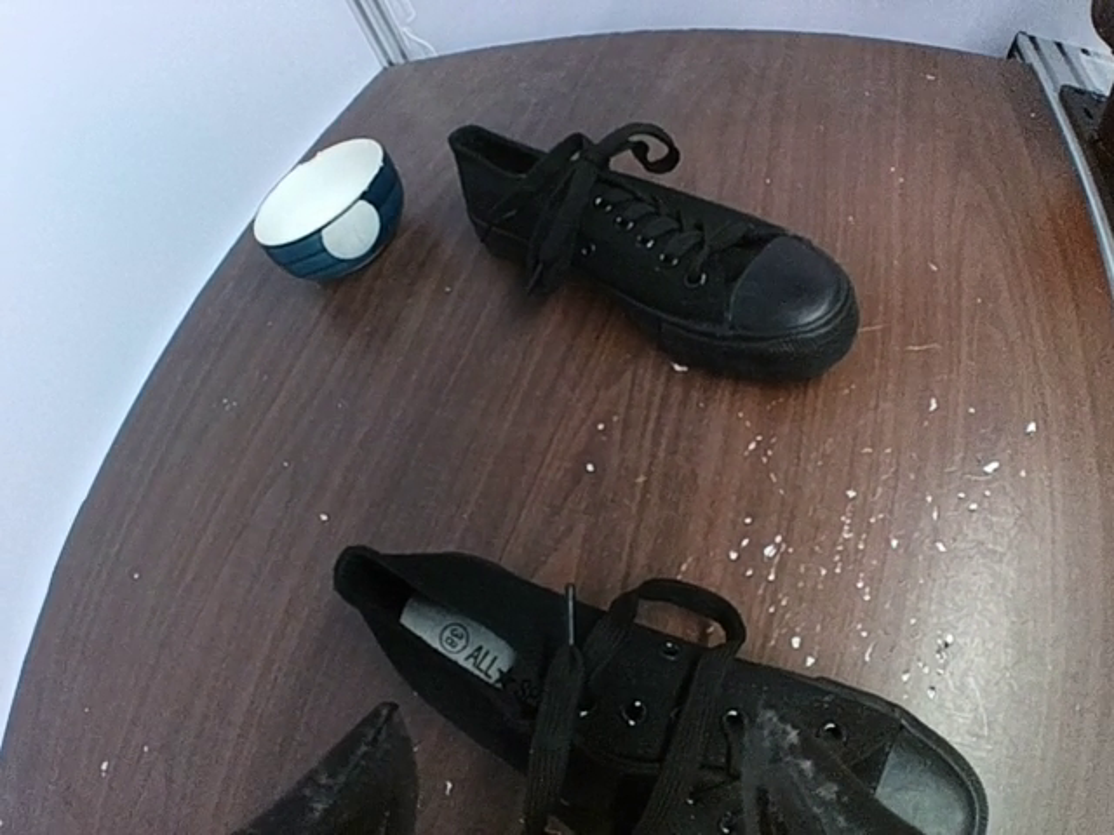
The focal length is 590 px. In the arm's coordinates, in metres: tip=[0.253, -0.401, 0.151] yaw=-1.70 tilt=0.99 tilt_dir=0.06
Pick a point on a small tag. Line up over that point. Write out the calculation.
Small tag: at (465, 642)
Spot straight below the gripper: (651, 742)
Error right in the picture ≈ -0.065 m
Error up in the picture ≈ 0.035 m
Picture right, in the arm's axes = (cos(yaw), sin(yaw)) = (cos(-1.70), sin(-1.70)) = (-0.129, -0.992)
Picture up, in the arm's axes = (-sin(yaw), cos(yaw)) = (0.992, -0.129)
Move = error right · picture right + error up · picture up = -0.065 · (-0.129, -0.992) + 0.035 · (0.992, -0.129) = (0.043, 0.060) m
Goal = tip + move = (0.253, -0.401) + (0.043, 0.060) = (0.296, -0.341) m
Length of the move = √(0.043² + 0.060²) = 0.074 m
Lined up to begin with (within 0.02 m)? 0.074 ≥ 0.02, so no
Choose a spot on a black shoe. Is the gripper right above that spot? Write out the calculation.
Black shoe: at (733, 294)
Spot straight below the gripper: (651, 742)
Error right in the picture ≈ 0.045 m
Error up in the picture ≈ 0.177 m
Picture right, in the arm's axes = (cos(yaw), sin(yaw)) = (cos(-1.70), sin(-1.70)) = (-0.129, -0.992)
Picture up, in the arm's axes = (-sin(yaw), cos(yaw)) = (0.992, -0.129)
Move = error right · picture right + error up · picture up = 0.045 · (-0.129, -0.992) + 0.177 · (0.992, -0.129) = (0.170, -0.067) m
Goal = tip + move = (0.253, -0.401) + (0.170, -0.067) = (0.423, -0.468) m
Length of the move = √(0.170² + (-0.067)²) = 0.183 m
Lined up (within 0.02 m)? 0.183 ≥ 0.02, so no
